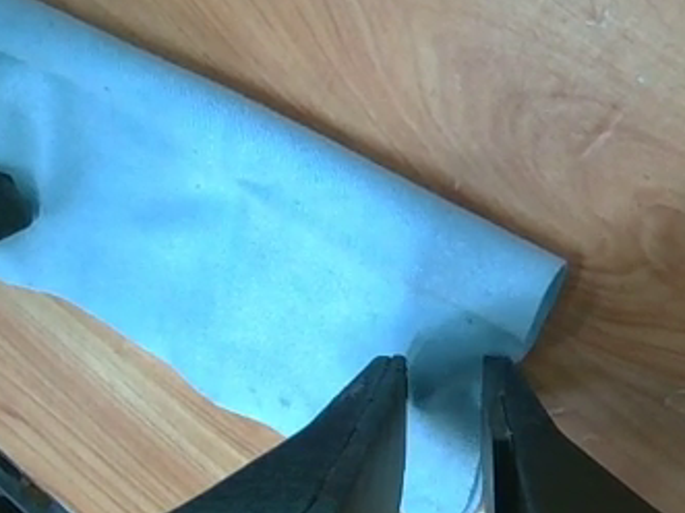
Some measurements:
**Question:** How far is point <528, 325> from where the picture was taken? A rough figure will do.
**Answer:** 14 cm

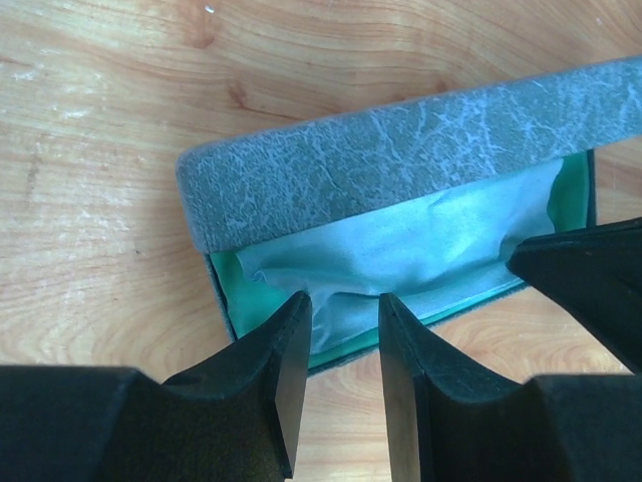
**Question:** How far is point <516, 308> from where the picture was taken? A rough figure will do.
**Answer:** 20 cm

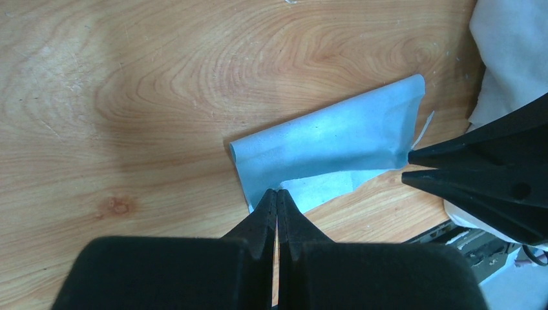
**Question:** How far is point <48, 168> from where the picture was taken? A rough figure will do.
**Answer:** 11 cm

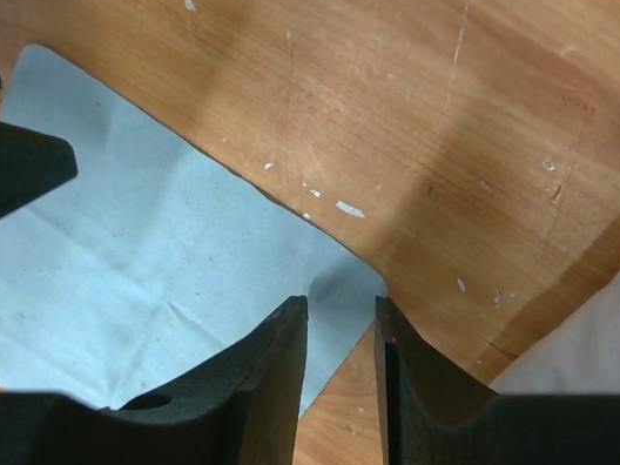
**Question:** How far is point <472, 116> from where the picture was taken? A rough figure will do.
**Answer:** 13 cm

